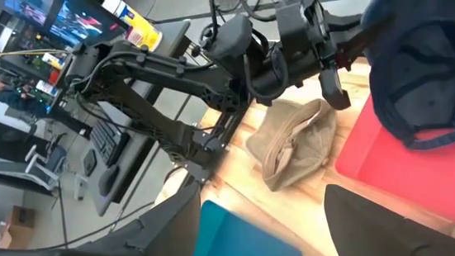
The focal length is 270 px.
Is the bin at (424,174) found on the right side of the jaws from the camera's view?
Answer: Yes
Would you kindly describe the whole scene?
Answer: A black robot arm reaches over a wooden tabletop that holds fabric headwear and coloured plastic containers. Parts of a gripper are visible along the bottom edge. In the background there is a cluttered workspace with a keyboard, a screen, a chair and cables on the floor.
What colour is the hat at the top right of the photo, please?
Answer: Dark navy blue.
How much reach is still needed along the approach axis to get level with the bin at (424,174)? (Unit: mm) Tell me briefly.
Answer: Still 271 mm.
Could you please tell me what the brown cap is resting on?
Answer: The brown cap is resting on a light wooden table.
